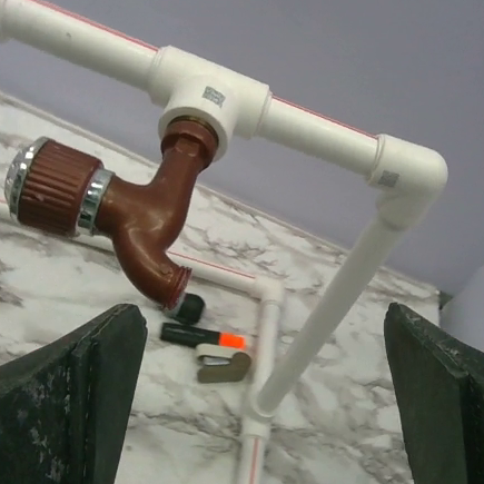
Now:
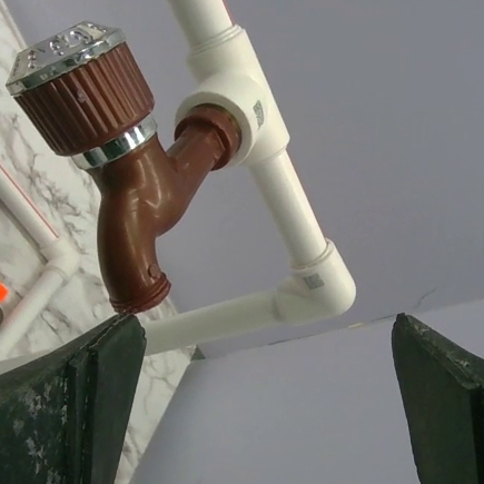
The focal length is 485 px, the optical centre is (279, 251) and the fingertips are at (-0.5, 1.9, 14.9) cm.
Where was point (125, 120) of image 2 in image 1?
[79, 183]
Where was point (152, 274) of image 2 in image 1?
[165, 271]
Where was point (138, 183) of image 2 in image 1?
[127, 217]
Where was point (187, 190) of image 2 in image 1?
[176, 198]
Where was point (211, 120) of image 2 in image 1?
[176, 132]
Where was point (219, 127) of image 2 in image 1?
[183, 132]
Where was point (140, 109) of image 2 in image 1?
[85, 169]
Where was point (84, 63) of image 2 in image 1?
[26, 175]
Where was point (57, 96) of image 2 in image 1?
[33, 202]
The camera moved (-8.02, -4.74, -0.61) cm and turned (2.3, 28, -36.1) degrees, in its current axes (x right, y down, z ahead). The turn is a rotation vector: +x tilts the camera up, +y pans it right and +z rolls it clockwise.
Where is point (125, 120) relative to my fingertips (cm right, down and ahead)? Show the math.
In image 1: (79, 183)
Lens distortion: small
Corrected for the turn = (79, 183) rotated by (-2.3, -28, 36.1) degrees = (-156, -53)
Parallax in x = -156 - 125 = -281 px
Pixels from centre = -156 - 279 = -435 px
Depth = (focal length * move right - pixels from centre * move ahead) / parallax = (485 * (-8.02) - (-435) * (-0.61)) / (-281) = (-3889.7 - 265.35) / (-281) = -4155.05 / (-281) = 14.8 cm
Right of the camera = (x - centre x) * depth / focal length = (125 - 279) * 14.8 / 485 = -4.7 cm
Down from the camera = (y - centre y) * depth / focal length = (120 - 251) * 14.8 / 485 = -4.0 cm
Offset = (right, down, depth) - fingertips = (-4.7, -4.0, 14.8) - (-0.5, 1.9, 14.9) = (-4.2, -5.9, -0.1) cm
Between the fingers? no
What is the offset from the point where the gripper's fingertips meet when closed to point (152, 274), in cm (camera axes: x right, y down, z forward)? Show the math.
In image 1: (165, 271)
Lens distortion: small
Corrected for the turn = (165, 271) rotated by (-2.3, -28, 36.1) degrees = (-118, 119)
Parallax in x = -118 - 152 = -270 px
Pixels from centre = -118 - 279 = -397 px
Depth = (focal length * move right - pixels from centre * move ahead) / parallax = (485 * (-8.02) - (-397) * (-0.61)) / (-270) = (-3889.7 - 242.17) / (-270) = -4131.87 / (-270) = 15.3 cm
Right of the camera = (x - centre x) * depth / focal length = (152 - 279) * 15.3 / 485 = -4.0 cm
Down from the camera = (y - centre y) * depth / focal length = (274 - 251) * 15.3 / 485 = 0.7 cm
Offset = (right, down, depth) - fingertips = (-4.0, 0.7, 15.3) - (-0.5, 1.9, 14.9) = (-3.5, -1.2, 0.4) cm
Between the fingers? maybe
